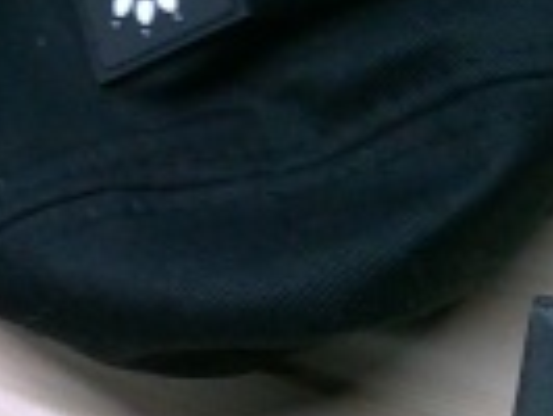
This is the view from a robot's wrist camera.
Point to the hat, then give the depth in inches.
column 234, row 47, 6 in
